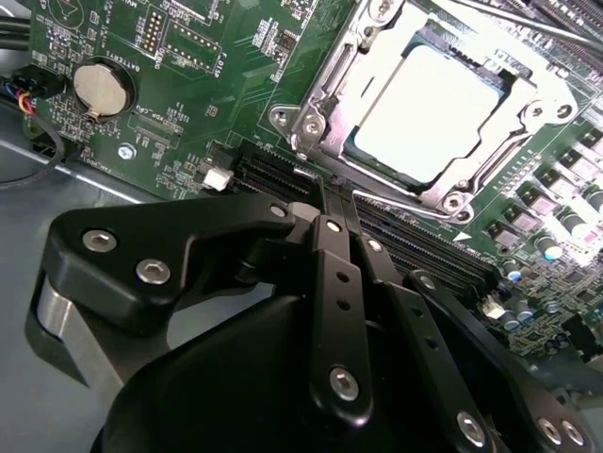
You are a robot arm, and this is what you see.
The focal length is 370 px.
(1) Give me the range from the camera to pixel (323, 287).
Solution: 8.6 centimetres
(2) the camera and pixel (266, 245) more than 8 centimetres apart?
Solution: yes
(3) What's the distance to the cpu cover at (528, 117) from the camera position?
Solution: 13.8 centimetres
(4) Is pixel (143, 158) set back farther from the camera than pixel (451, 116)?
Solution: yes
